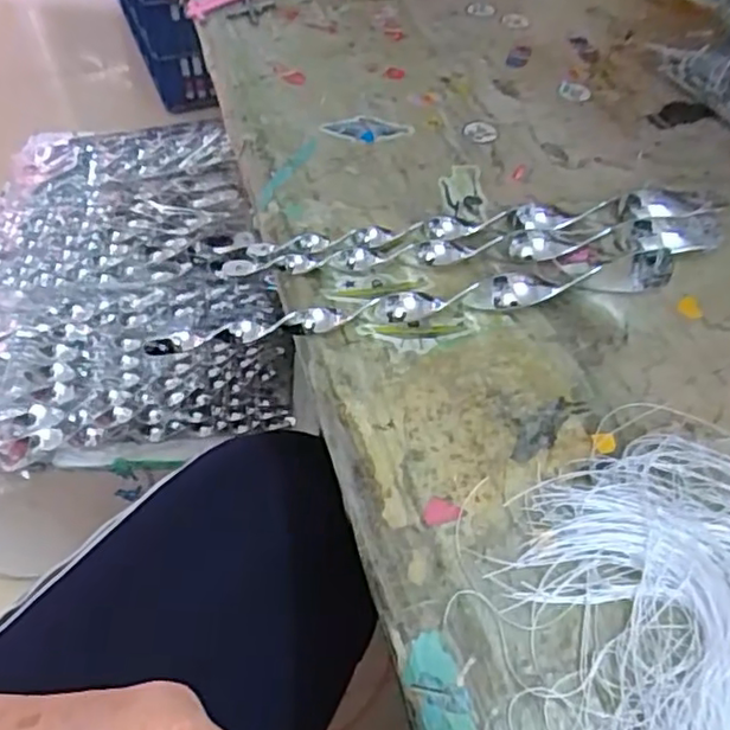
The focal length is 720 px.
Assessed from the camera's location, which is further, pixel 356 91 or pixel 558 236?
pixel 356 91

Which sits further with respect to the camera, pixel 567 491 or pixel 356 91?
pixel 356 91

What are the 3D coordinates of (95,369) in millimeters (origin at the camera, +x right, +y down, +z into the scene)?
(-289, 4, 771)

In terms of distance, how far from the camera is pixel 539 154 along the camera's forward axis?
1.669ft

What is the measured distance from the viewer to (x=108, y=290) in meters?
0.81

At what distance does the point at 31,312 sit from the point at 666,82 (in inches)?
26.14

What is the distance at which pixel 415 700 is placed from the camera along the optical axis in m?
0.28

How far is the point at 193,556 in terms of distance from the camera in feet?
1.49

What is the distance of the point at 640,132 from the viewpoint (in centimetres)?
52.3

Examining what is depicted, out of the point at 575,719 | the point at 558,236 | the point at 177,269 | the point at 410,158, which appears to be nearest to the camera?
the point at 575,719

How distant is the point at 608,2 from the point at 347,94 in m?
0.29

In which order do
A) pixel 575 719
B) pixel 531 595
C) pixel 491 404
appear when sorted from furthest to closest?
pixel 491 404
pixel 531 595
pixel 575 719

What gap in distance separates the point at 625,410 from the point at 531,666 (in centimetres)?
14.0

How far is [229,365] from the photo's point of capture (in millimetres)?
791

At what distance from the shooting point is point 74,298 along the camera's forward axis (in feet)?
2.62

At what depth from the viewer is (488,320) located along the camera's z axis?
1.336 feet

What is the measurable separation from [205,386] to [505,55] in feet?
1.47

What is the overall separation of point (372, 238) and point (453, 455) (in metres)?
0.15

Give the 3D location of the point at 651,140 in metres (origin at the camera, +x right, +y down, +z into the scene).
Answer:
(0.208, -0.163, 0.517)

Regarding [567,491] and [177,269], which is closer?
[567,491]

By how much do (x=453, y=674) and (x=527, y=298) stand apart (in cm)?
20.7

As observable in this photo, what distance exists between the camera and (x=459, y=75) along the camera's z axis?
1.907 ft

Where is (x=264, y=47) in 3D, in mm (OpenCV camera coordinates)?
(-84, -266, 597)
